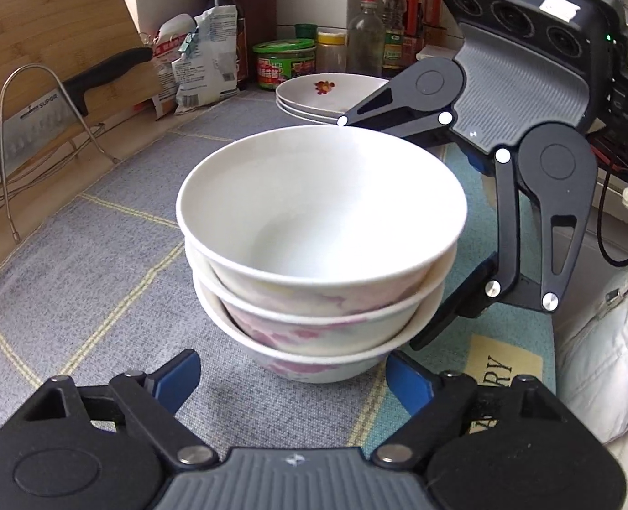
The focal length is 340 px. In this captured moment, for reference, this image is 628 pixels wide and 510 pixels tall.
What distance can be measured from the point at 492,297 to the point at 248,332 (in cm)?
10.5

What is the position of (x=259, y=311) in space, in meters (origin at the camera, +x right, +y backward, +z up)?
(-0.016, -0.098, -0.017)

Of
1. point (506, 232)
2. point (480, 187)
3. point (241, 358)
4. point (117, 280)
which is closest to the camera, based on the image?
point (506, 232)

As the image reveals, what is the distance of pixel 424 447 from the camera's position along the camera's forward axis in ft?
0.196

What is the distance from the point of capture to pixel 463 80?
16.0 centimetres

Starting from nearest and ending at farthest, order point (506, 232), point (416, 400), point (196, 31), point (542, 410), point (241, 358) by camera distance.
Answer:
point (542, 410) < point (416, 400) < point (506, 232) < point (241, 358) < point (196, 31)

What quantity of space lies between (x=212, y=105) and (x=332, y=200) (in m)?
0.379

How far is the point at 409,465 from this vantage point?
0.177ft

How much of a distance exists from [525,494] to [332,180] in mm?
158

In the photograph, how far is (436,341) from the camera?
7.02 inches

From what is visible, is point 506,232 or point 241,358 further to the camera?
point 241,358

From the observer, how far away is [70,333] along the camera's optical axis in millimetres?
166

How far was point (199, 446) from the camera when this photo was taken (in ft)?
0.193

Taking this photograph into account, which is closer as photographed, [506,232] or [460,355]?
[506,232]

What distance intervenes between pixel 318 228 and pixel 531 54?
148mm

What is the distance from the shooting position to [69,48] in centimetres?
24.9

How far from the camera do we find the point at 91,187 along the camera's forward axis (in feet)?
0.949

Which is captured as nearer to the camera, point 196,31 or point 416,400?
point 416,400

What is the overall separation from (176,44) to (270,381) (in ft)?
1.622

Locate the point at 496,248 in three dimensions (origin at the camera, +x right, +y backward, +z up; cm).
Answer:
(14.3, -24.0, 0.7)

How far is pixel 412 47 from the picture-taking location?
0.616m

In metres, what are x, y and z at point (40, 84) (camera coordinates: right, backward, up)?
(-0.267, -0.222, 0.177)

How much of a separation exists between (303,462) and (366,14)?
63.0cm
